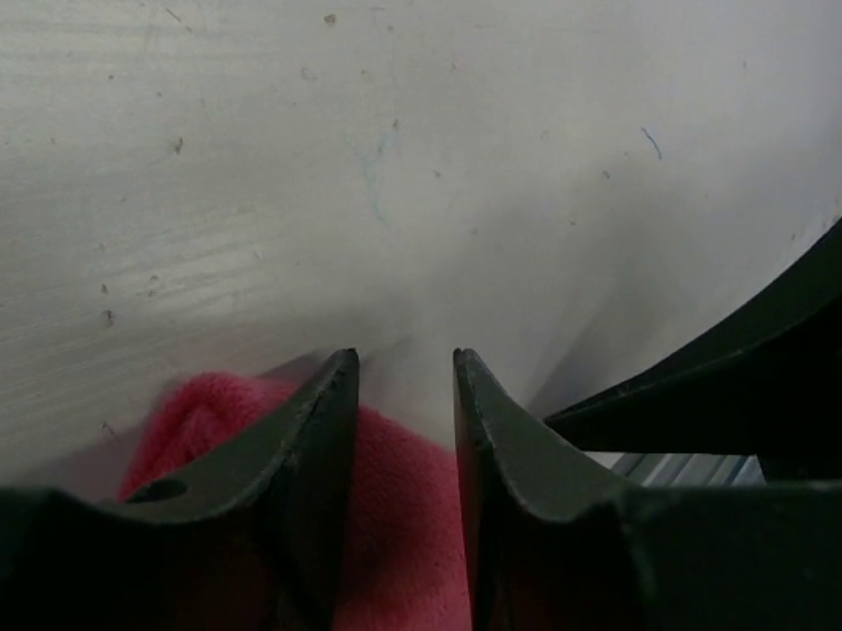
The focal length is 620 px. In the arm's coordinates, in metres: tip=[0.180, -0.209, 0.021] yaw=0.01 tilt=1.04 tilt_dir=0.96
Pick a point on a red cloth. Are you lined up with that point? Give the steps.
Red cloth: at (403, 560)
Where the gripper would land if it went straight down: (358, 346)
Gap right in the image ≈ -0.008 m (measured in the arm's xy plane; from this camera angle, the point appears right of the landing spot)
Gap up in the image ≈ -0.043 m
Image right, in the arm's axes = (cos(yaw), sin(yaw)) = (cos(0.01), sin(0.01)) = (1.000, 0.010)
Image up, in the arm's axes = (-sin(yaw), cos(yaw)) = (-0.010, 1.000)
Move = gap right · image right + gap up · image up = -0.008 · (1.000, 0.010) + (-0.043) · (-0.010, 1.000) = (-0.008, -0.043) m
Goal = tip + move = (0.180, -0.209) + (-0.008, -0.043) = (0.172, -0.252) m
Length of the move = √((-0.008)² + (-0.043)²) = 0.044 m
Lined up (within 0.02 m)? 0.044 ≥ 0.02, so no
